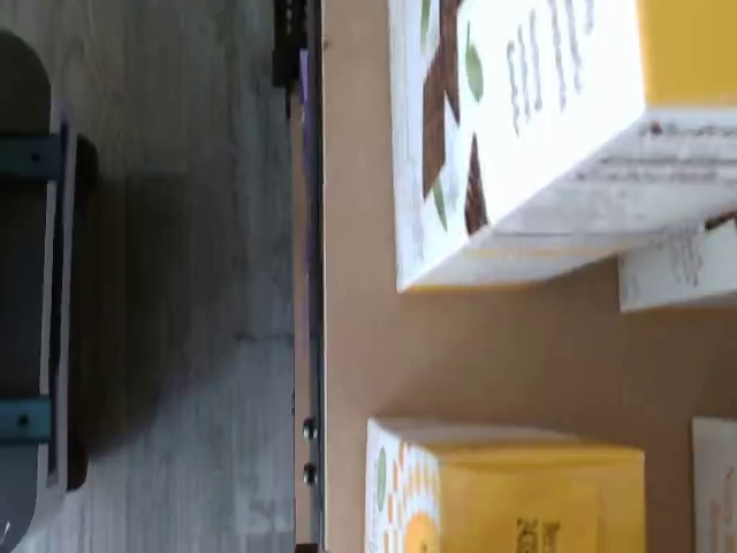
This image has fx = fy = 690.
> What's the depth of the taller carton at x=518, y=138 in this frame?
13.4 centimetres.
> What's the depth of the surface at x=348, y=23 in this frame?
29.8 centimetres.
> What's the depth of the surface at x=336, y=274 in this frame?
28.2 centimetres.
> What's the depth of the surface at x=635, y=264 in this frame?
28.9 centimetres.
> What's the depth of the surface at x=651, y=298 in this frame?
27.7 centimetres.
